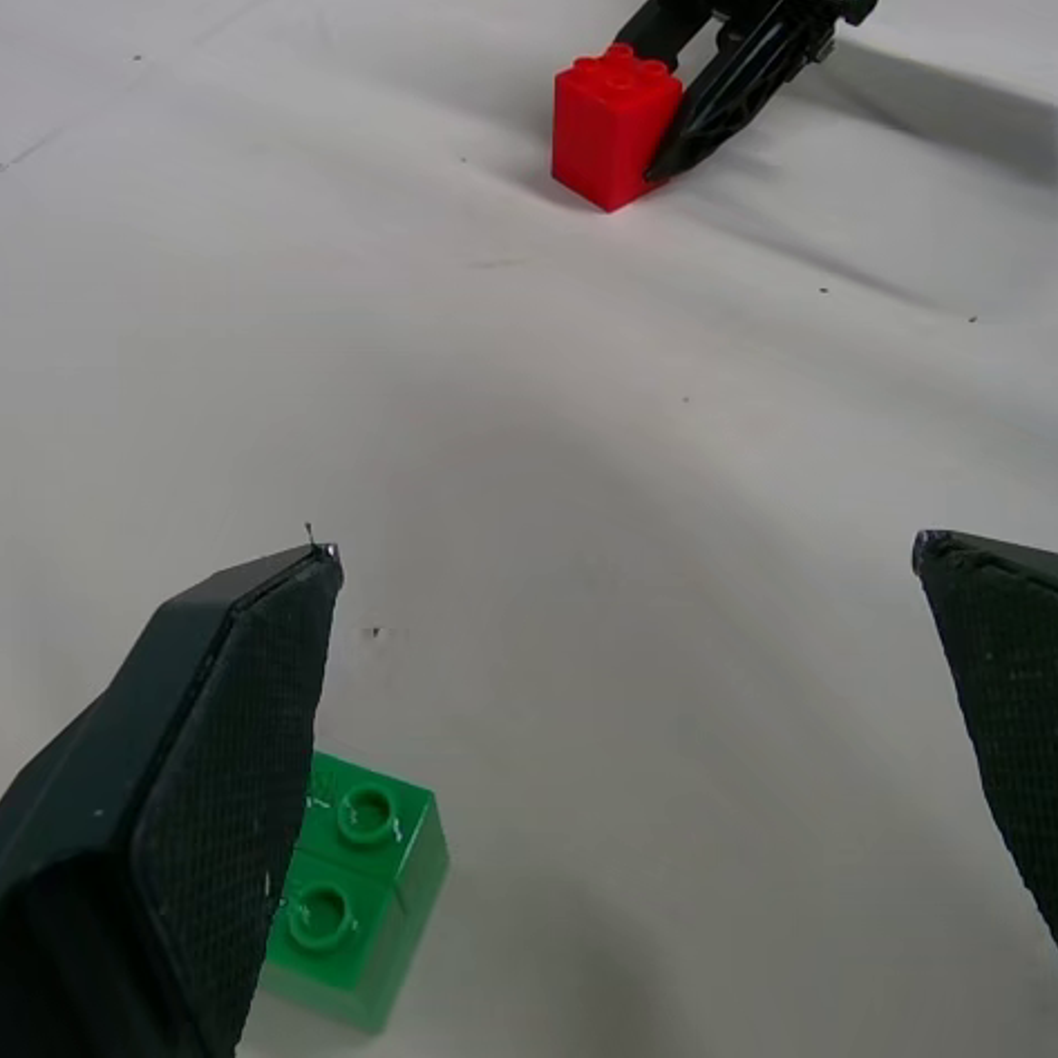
Operator: how wide would u say the red cube at pixel (x=613, y=106) is
Use m. Tell me briefly.
Robot: Looks like 0.036 meters.
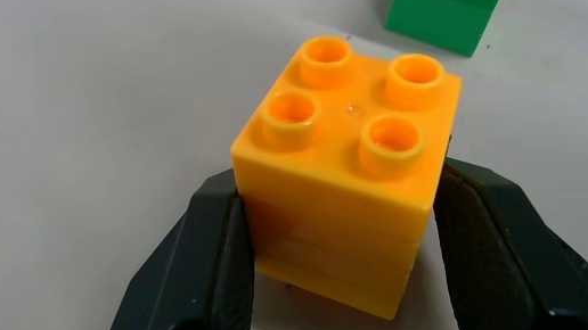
Operator: how wide would u say the studded yellow-orange cube at pixel (x=340, y=151) is
Use m. Tell me briefly.
Robot: Looks like 0.033 meters.
